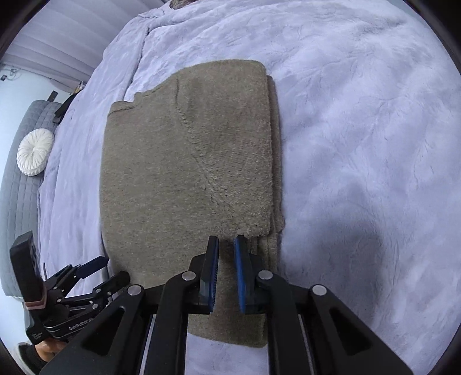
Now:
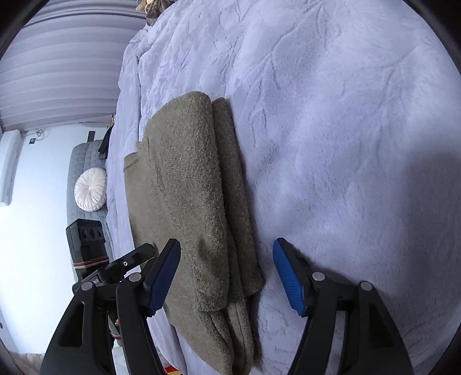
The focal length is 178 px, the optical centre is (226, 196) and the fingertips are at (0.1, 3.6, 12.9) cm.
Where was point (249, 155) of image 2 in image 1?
[288, 118]
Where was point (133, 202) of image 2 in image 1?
[120, 144]
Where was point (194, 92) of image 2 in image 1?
[258, 62]
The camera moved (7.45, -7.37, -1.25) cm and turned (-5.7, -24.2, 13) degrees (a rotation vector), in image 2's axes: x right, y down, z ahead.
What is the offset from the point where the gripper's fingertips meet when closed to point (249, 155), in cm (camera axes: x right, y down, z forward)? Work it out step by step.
Match in image 1: (288, 118)
Lens distortion: significant, but it mostly cancels in the depth
With the camera's turn undone = (288, 118) rotated by (5.7, 24.2, -13) degrees = (370, 43)
Parallax in x = 370 - 249 = 121 px
Pixels from centre = 370 - 226 = 144 px
Depth = (focal length * move right - pixels from centre * move ahead) / parallax = (178 * 7.45 - 144 * (-1.25)) / 121 = (1326.1 - (-180)) / 121 = 1506.1 / 121 = 12.4 cm
Right of the camera = (x - centre x) * depth / focal length = (249 - 226) * 12.4 / 178 = 1.6 cm
Down from the camera = (y - centre y) * depth / focal length = (155 - 196) * 12.4 / 178 = -2.9 cm
From the fingertips = (right, down, depth) - fingertips = (1.6, -2.9, 12.4) - (0.1, 3.6, 12.9) = (1.5, -6.5, -0.5) cm
Would closing now pinch that exact spot? no
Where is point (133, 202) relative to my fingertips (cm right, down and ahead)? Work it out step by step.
Match in image 1: (120, 144)
Lens distortion: too large to triangulate
Estimated depth: about 23.8 cm
Right of the camera: about -13.8 cm
Down from the camera: about 0.8 cm
From the fingertips = (right, down, depth) - fingertips = (-13.8, 0.8, 23.8) - (0.1, 3.6, 12.9) = (-13.9, -2.8, 10.9) cm
Would closing now pinch that exact spot? no
